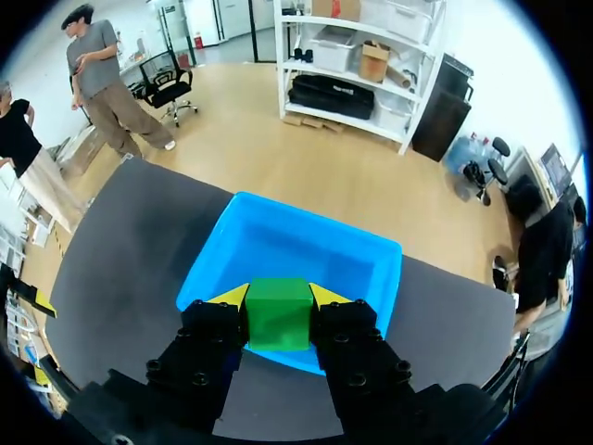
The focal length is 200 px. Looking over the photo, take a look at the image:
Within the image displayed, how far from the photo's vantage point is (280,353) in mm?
164

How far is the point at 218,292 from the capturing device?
0.253m

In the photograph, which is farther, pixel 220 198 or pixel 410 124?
pixel 410 124

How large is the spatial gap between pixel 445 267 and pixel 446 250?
12.4cm

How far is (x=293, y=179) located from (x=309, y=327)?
123.1cm

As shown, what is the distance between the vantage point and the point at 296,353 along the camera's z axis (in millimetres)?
186

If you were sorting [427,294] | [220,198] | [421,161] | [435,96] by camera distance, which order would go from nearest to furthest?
[427,294], [220,198], [435,96], [421,161]

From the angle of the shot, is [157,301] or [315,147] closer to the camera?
[157,301]

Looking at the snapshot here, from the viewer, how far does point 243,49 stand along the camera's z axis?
7.796 ft

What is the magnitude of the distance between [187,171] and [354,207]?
1247 mm

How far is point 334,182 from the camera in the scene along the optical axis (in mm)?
1257

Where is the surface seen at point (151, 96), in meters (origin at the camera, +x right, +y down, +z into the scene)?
(-1.403, -1.247, 1.402)

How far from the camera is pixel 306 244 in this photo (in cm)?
28.4

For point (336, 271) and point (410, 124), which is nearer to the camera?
point (336, 271)

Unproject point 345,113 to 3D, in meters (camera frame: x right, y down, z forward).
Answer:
(0.477, -0.826, 1.377)

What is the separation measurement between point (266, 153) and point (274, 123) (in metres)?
0.399

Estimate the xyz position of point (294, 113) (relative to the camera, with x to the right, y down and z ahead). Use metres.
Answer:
(0.075, -0.928, 1.605)

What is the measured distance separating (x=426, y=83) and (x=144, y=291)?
1.718 metres

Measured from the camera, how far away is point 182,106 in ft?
5.788

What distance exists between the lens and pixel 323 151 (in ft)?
4.613

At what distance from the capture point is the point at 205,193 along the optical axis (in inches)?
13.72

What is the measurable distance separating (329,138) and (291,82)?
638 millimetres

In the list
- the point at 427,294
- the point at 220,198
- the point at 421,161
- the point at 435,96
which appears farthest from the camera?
the point at 421,161
